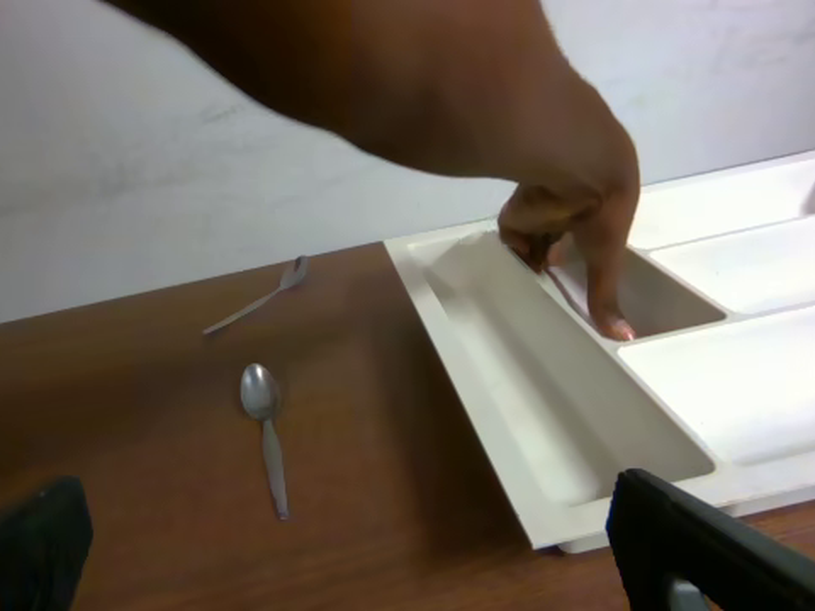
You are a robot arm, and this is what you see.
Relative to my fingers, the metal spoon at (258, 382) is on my left.
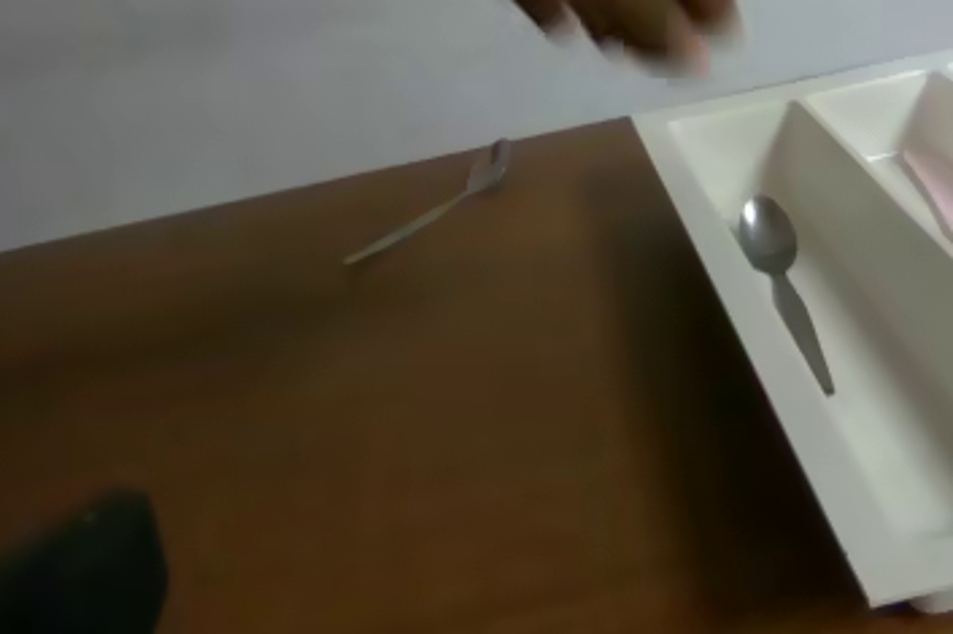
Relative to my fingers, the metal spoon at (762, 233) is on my right.
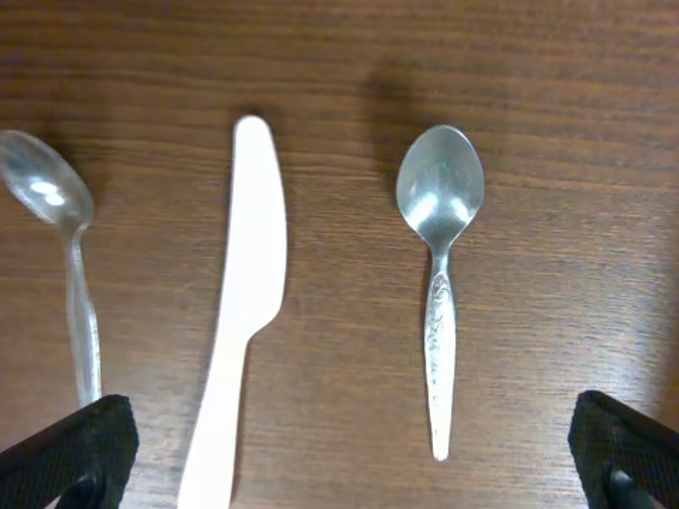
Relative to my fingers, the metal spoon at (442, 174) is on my right.
